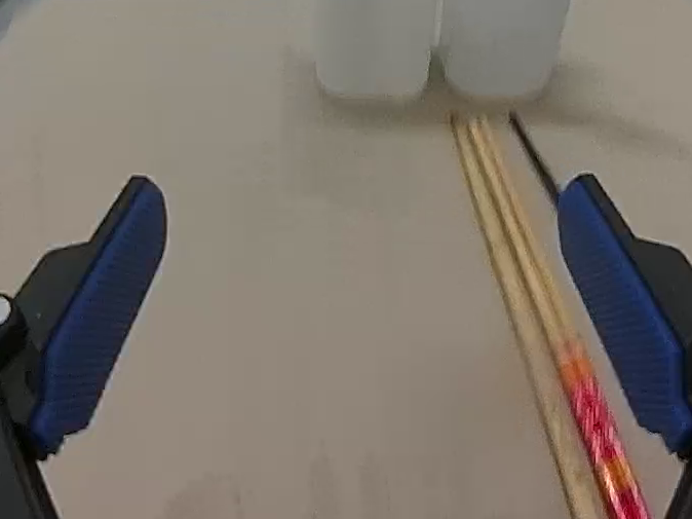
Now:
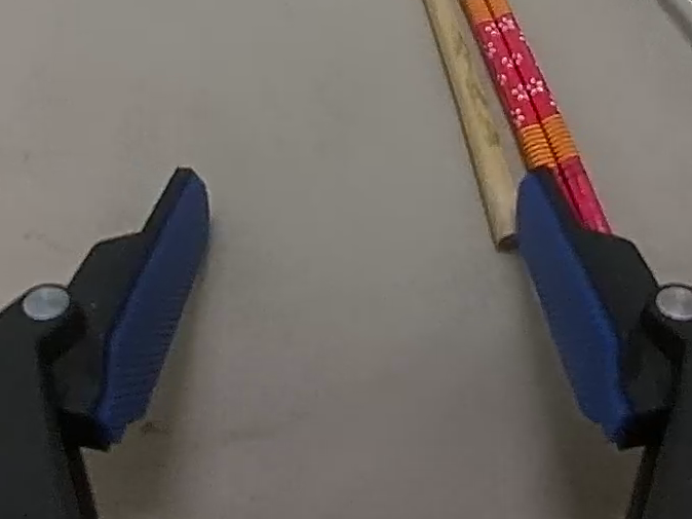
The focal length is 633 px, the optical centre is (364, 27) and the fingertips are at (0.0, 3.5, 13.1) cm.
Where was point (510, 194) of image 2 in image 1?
[595, 518]
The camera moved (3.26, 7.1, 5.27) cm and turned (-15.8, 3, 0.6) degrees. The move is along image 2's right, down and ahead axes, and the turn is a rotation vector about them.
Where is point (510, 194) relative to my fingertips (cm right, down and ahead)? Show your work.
Same point in image 1: (595, 518)
Lens distortion: too large to triangulate
Depth ≈ 13.0 cm
Right of the camera ≈ 3.2 cm
Down from the camera ≈ 3.6 cm
From the fingertips = (right, down, depth) − fingertips = (3.2, 3.6, 13.0) − (0.0, 3.5, 13.1) = (3.2, 0.1, -0.1) cm
Would the fingertips close on that exact spot? maybe
